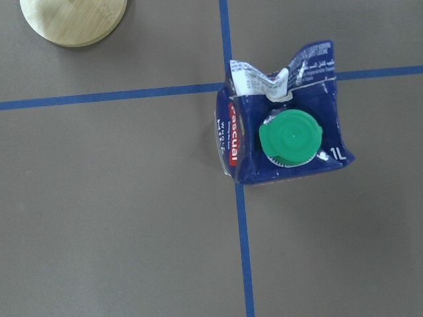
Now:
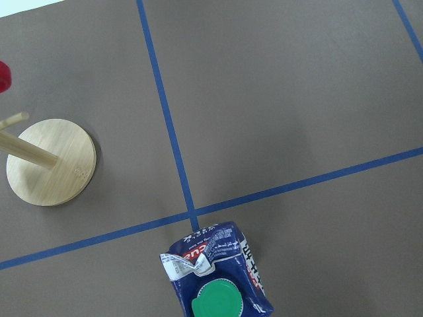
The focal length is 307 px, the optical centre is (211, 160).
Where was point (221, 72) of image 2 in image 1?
out of view
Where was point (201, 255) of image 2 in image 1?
[284, 70]
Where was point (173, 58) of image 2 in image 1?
out of view
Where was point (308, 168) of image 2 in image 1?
[375, 58]
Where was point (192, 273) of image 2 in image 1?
[264, 95]
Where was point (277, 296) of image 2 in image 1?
[308, 189]
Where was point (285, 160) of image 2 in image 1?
[350, 43]
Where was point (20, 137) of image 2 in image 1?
out of view
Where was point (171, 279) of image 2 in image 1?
[239, 95]
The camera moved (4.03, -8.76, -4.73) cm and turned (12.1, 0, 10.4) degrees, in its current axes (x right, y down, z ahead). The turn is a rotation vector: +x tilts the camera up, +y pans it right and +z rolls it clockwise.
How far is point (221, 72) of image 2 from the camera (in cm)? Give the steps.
In image 1: out of view, so can't triangulate
Depth by eye ≈ 47.4 cm
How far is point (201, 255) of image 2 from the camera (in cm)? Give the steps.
In image 1: (284, 70)
Lens distortion: small
Corrected for the turn = (284, 70) rotated by (-12.1, 0, -10.4) degrees = (270, 126)
Disparity in y = 126 - 255 = -129 px
Pixels from centre = 126 - 160 = -34 px
Depth = (focal length × move down - pixels from centre × move ahead) / disparity = (307 × (-8.76) - (-34) × (-4.73)) / (-129) = (-2689.32 - 160.82) / (-129) = -2850.14 / (-129) = 22.1 cm
